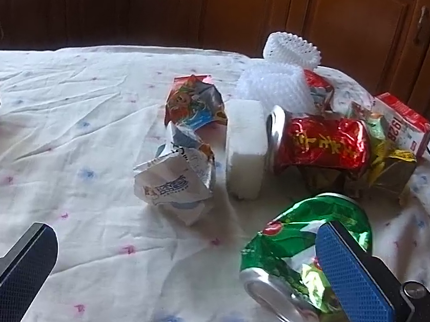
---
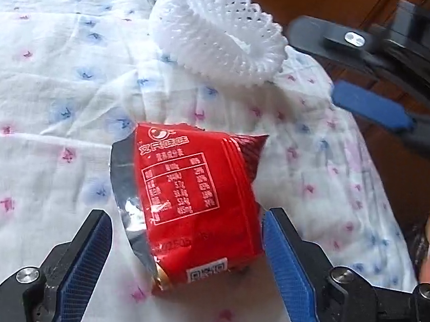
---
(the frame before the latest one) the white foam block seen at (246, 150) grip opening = 3 cm.
